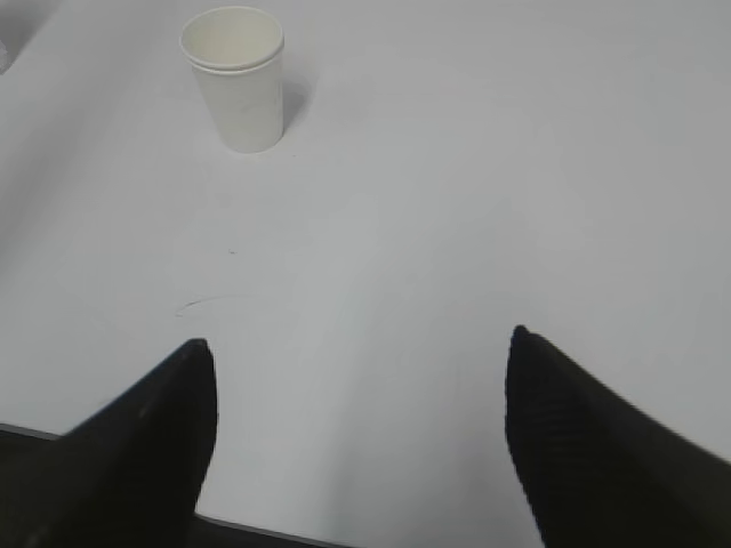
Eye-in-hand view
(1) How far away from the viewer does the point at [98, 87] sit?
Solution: 0.497 meters
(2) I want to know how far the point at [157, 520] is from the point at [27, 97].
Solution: 0.510 meters
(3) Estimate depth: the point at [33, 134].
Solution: 0.461 meters
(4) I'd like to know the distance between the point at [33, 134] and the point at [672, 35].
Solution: 0.593 meters
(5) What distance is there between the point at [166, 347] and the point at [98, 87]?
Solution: 0.275 meters
